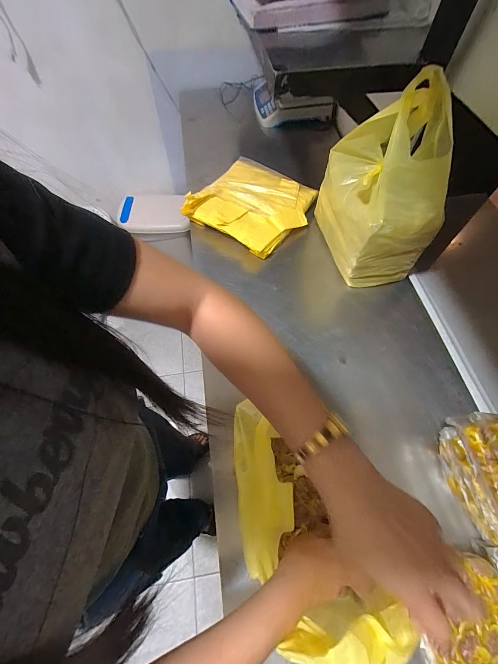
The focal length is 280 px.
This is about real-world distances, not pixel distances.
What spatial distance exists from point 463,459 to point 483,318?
0.362 m

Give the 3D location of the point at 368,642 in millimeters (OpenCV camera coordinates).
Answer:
(101, 263, 239)

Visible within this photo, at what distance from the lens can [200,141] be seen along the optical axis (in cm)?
111.5

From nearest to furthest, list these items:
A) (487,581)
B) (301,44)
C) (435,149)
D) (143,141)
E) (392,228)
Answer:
1. (487,581)
2. (435,149)
3. (392,228)
4. (301,44)
5. (143,141)

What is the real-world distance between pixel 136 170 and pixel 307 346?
1.430m

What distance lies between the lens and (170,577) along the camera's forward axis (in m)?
0.989

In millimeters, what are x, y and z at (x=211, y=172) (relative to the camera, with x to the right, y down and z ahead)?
(-163, -694, 1222)

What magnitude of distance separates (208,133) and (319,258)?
77.5 centimetres

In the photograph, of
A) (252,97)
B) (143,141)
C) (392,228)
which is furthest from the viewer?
(143,141)

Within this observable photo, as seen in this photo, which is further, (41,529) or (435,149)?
(435,149)

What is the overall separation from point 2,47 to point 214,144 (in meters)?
0.697

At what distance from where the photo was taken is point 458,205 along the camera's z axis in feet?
2.391

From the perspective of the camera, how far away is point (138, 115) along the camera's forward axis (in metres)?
1.238

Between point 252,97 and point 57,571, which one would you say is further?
point 252,97

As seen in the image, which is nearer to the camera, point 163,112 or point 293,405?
point 293,405

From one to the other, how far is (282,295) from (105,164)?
1472 millimetres

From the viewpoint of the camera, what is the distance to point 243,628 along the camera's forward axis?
255mm

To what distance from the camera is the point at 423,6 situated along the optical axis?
471 mm

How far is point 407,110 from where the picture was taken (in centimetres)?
39.7

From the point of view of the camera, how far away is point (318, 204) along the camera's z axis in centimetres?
66.1

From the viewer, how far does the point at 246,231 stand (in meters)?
0.643

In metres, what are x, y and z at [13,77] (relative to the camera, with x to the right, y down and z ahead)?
(-0.796, -0.861, 0.951)

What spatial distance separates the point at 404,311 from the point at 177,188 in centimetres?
121.8
